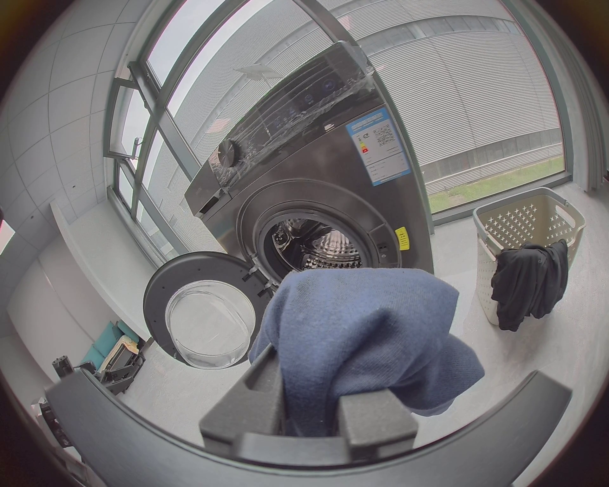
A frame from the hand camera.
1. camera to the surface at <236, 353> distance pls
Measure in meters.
That's 0.45 meters.
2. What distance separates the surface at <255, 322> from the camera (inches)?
Somewhere near 21 inches.
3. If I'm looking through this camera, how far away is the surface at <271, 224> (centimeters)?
The depth is 40 centimeters.
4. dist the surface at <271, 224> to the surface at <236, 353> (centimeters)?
Close to 43 centimeters.
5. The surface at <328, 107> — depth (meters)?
Around 0.20 meters.
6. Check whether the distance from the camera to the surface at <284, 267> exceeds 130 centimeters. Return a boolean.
False
